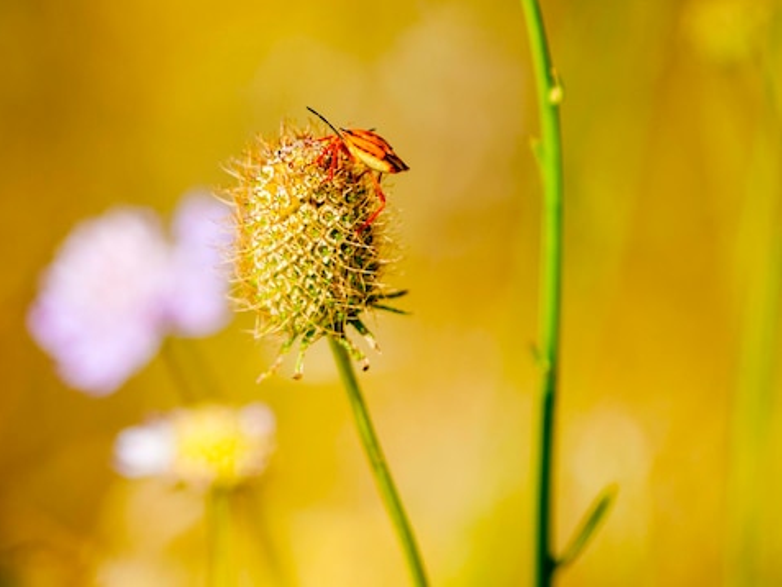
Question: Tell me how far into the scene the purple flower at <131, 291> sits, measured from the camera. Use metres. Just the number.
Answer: 0.26

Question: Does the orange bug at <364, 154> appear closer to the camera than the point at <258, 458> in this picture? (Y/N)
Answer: Y

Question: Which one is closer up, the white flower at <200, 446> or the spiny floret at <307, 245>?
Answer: spiny floret

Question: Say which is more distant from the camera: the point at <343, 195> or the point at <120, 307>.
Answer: point at <120, 307>

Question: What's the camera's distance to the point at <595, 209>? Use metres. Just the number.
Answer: 0.33

